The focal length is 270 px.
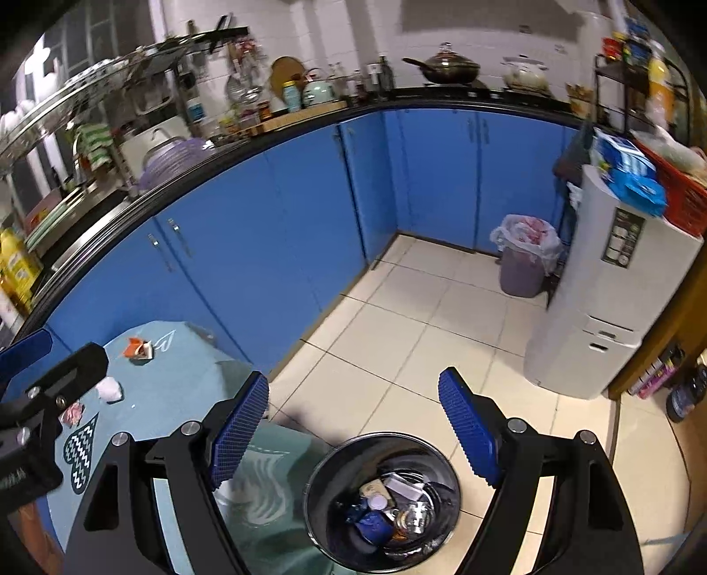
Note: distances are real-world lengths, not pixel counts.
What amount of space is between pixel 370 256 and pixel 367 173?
0.410 metres

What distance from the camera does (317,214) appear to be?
3.148ft

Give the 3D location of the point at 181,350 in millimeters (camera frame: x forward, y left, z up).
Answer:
(361, 270, -79)

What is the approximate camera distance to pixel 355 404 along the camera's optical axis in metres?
0.886

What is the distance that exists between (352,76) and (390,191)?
76.0 cm

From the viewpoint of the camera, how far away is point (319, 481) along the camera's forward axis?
0.357 m

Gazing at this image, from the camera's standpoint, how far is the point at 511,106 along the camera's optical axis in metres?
0.729

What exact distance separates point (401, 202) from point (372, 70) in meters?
0.833

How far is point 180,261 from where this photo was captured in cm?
58.0

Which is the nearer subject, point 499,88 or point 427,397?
point 427,397

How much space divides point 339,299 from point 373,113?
0.888 m

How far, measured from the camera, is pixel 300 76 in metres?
1.122

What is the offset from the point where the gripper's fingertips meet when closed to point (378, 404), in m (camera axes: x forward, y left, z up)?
(0.741, -0.083, -0.312)

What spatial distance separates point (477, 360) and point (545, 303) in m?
0.484

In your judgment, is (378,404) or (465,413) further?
(378,404)

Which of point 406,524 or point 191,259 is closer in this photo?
point 406,524

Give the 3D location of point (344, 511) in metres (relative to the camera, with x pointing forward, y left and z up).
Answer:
(0.432, 0.017, -0.428)

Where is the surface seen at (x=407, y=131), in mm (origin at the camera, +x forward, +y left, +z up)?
(1073, -255, 789)

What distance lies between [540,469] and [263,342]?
3.101ft

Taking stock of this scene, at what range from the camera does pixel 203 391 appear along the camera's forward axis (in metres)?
0.301

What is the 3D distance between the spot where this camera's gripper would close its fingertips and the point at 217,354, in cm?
30.5

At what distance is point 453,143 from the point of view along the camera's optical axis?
0.993 meters

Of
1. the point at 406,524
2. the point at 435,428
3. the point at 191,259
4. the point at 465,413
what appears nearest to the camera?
the point at 465,413

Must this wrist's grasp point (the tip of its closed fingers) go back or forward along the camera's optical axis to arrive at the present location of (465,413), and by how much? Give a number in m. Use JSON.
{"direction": "back", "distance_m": 0.044}

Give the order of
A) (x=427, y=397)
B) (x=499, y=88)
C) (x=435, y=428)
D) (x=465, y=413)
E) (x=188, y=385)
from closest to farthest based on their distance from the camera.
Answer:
1. (x=465, y=413)
2. (x=188, y=385)
3. (x=435, y=428)
4. (x=427, y=397)
5. (x=499, y=88)

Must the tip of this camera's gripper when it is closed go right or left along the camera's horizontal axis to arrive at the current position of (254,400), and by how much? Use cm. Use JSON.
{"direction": "left", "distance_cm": 4.1}

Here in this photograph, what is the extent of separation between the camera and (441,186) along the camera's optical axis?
3.887 feet
